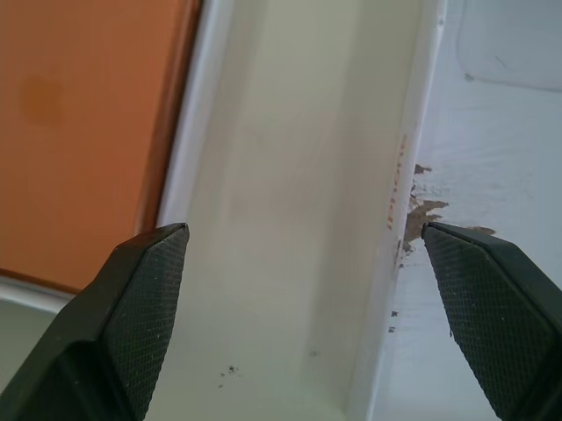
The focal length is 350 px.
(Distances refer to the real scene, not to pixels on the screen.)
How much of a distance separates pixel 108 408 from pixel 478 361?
77mm

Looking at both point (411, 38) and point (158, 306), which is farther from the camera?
point (411, 38)

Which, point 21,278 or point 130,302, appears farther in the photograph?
point 21,278

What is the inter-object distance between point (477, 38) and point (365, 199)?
0.07 meters

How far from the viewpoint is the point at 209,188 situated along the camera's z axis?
0.13 meters

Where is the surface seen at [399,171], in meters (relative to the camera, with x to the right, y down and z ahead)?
(0.043, -0.014, 0.122)

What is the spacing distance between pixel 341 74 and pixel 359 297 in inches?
3.24

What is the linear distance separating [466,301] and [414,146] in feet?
0.19

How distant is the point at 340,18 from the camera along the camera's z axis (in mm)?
128

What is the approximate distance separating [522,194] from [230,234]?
4.16 inches

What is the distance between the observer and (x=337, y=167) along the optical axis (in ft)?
0.42

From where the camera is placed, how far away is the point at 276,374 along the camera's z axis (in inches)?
4.96

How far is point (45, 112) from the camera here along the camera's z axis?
0.10 meters

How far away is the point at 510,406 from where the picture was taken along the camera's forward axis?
66mm

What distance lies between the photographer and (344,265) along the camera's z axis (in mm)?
125

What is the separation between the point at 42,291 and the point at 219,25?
0.334 feet

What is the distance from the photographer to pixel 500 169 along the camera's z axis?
4.81 inches

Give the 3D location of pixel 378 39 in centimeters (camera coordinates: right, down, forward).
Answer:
(3.8, -6.3, 12.7)

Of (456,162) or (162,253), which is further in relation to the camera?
(456,162)

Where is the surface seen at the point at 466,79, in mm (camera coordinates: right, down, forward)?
(68, -47, 122)

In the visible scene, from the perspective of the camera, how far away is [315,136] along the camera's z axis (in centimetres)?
12.8
